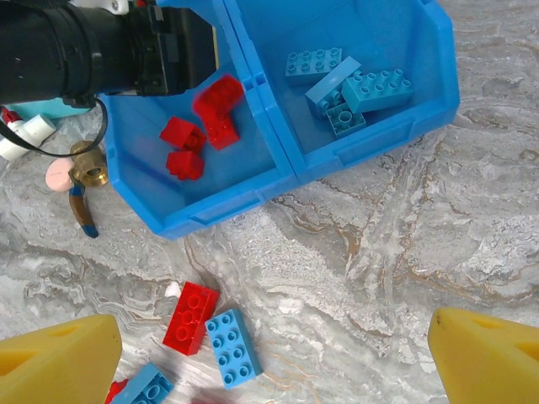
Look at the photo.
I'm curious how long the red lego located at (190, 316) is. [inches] 2.6 inches
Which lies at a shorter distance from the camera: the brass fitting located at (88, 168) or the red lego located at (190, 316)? the red lego
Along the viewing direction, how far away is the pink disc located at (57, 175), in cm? 44.9 centimetres
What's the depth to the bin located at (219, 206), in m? 0.321 metres
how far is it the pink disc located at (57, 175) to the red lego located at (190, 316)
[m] 0.288 metres
